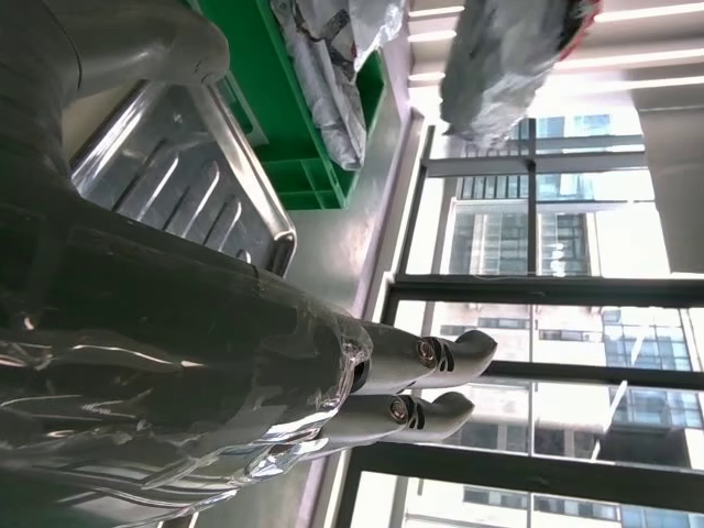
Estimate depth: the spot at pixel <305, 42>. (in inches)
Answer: roughly 16.7 in
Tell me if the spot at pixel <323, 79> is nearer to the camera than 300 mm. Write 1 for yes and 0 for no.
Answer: 0
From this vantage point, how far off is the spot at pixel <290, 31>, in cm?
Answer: roughly 42.1 cm
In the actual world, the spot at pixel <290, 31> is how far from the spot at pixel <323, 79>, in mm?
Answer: roughly 49 mm
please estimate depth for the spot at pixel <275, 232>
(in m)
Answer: roughly 0.486 m
